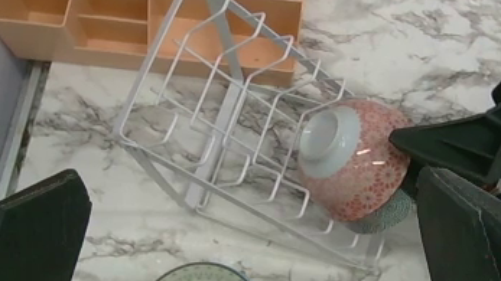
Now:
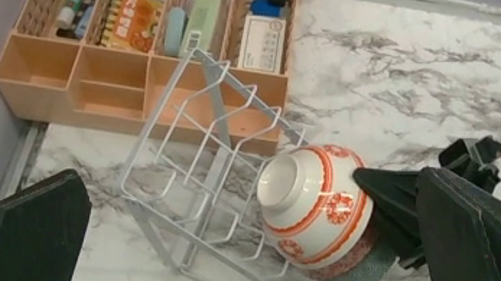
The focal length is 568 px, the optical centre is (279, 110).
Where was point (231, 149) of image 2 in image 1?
[242, 83]
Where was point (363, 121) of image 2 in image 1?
[385, 46]
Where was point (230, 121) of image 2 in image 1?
[240, 53]
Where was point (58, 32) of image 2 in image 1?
out of view
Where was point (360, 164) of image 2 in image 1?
moved
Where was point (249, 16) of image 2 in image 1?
out of view
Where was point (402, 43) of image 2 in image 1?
out of view
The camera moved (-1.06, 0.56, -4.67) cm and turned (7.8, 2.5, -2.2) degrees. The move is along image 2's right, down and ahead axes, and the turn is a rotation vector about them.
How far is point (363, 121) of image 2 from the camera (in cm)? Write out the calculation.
Match in image 1: (385, 46)
Lens distortion: small
With the camera's turn undone = (385, 46) rotated by (-7.8, -2.5, 2.2) degrees = (360, 127)
Disparity in y = 127 − 121 = 6 px, too small to triangulate
Depth ≈ 74.5 cm
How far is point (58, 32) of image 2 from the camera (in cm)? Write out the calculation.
Match in image 1: out of view, so can't triangulate
Depth ≈ 74.8 cm
